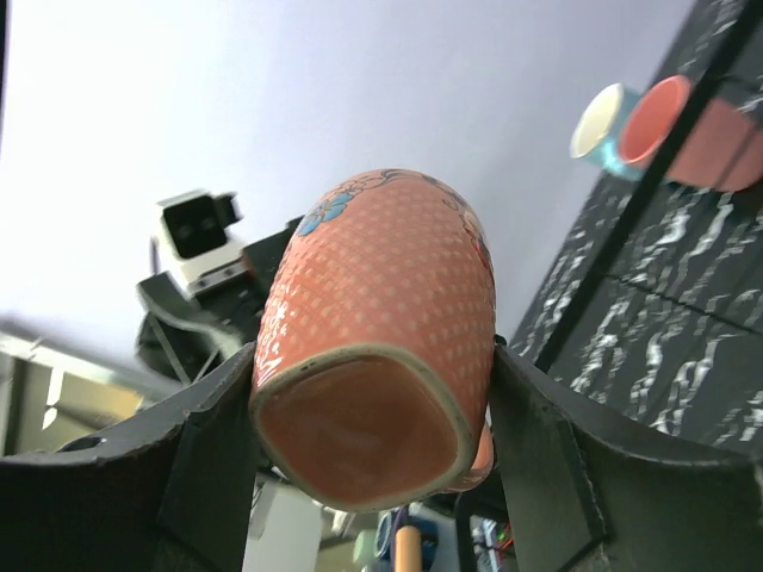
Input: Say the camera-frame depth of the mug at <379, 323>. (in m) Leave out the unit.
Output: 0.104
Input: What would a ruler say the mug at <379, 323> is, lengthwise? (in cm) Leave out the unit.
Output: 10.7
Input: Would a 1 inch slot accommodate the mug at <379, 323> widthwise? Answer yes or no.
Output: no
